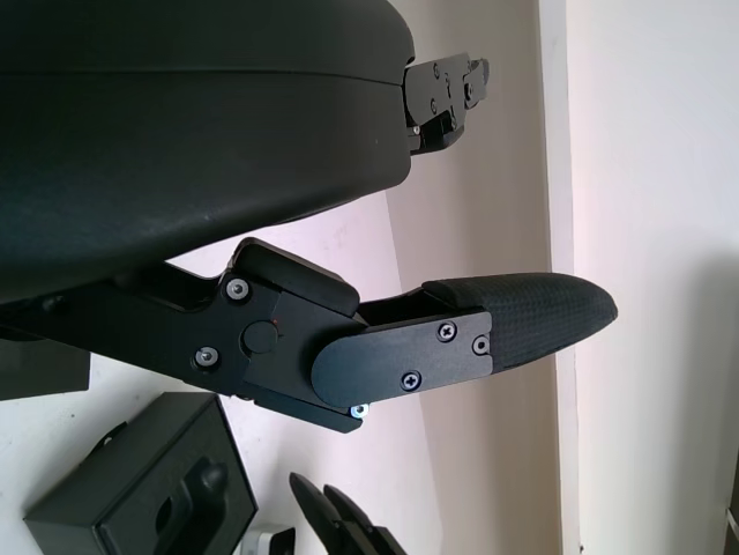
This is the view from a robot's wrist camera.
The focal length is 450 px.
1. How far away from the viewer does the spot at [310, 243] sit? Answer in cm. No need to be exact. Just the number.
38
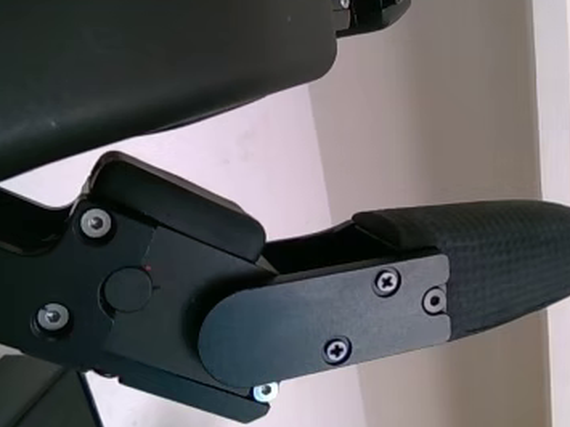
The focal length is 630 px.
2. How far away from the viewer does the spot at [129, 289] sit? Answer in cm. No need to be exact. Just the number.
8
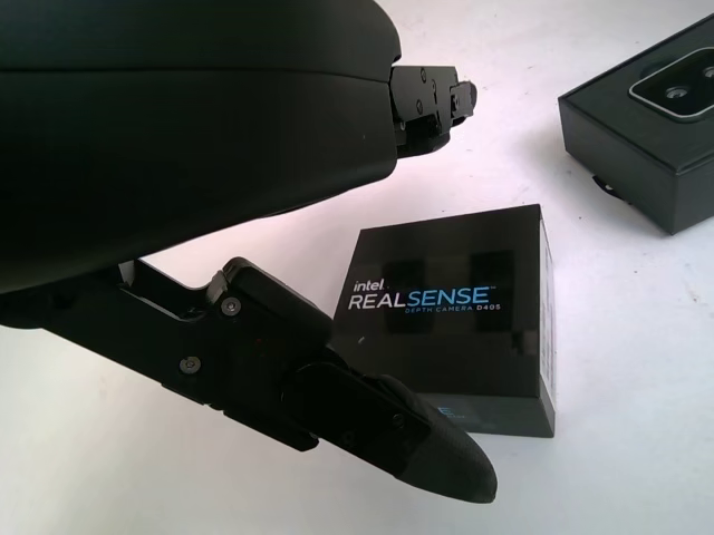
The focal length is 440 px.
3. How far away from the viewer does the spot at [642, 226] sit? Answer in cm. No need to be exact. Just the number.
19
